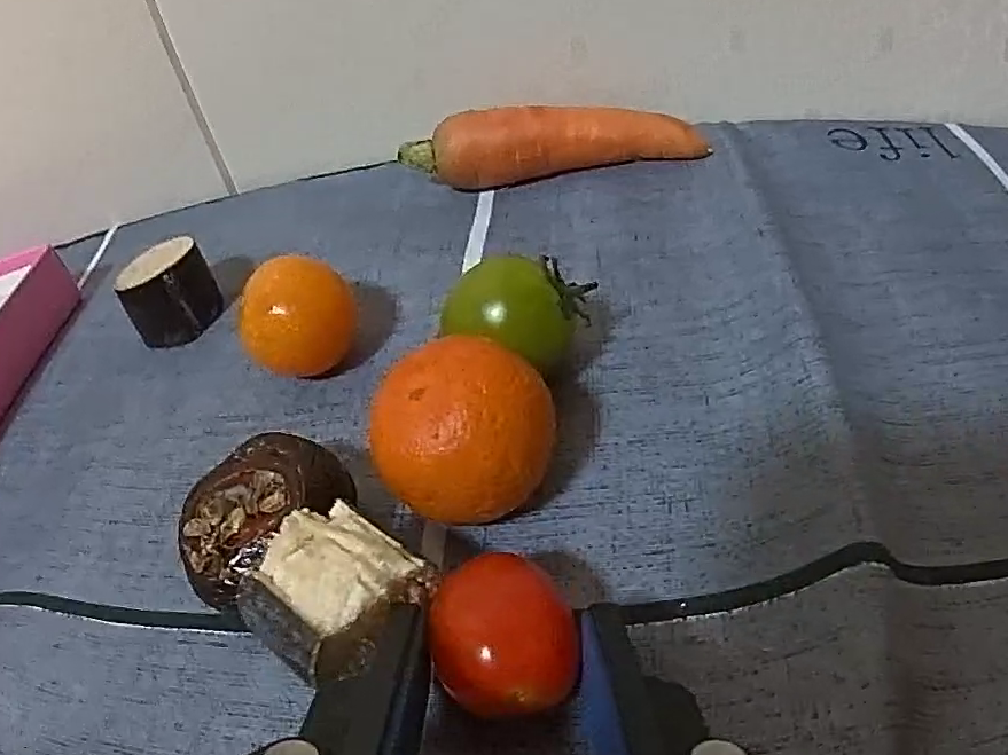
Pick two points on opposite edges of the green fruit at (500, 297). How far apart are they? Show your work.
Physical size: about 3.0 cm
Opposite edges: (457, 281), (575, 327)
Size in pixels = sqrt((575 - 457)^2 + (327 - 281)^2) = 127 px
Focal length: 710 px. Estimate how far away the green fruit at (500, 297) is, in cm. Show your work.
Depth = focal length * physical size / size in pixels = 710 * 3.0 / 127 = 16.8 cm
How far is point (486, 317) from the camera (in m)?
0.157
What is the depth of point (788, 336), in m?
0.159
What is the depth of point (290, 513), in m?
0.138
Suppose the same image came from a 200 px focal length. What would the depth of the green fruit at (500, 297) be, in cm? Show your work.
Depth = focal length * physical size / size in pixels = 200 * 3.0 / 127 = 4.7 cm
